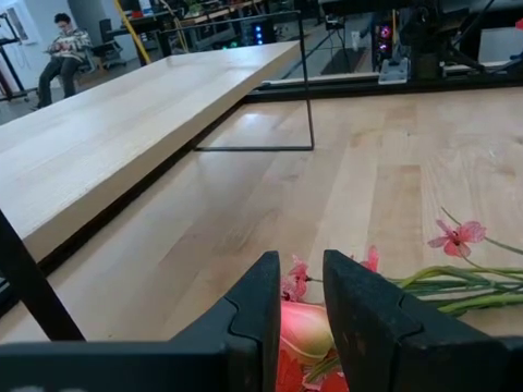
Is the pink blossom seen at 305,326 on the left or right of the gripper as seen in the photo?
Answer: Relative to my fingers, the pink blossom seen at 305,326 is on my right.
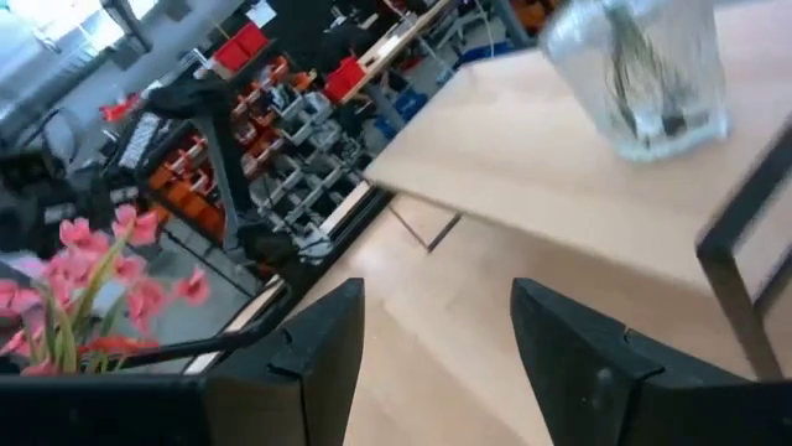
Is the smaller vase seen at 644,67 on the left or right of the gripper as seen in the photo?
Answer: Relative to my fingers, the smaller vase seen at 644,67 is on my right.
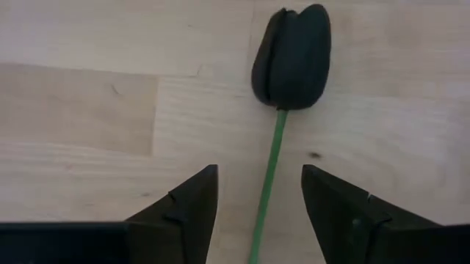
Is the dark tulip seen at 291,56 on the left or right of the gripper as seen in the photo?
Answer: Relative to my fingers, the dark tulip seen at 291,56 is on my right.
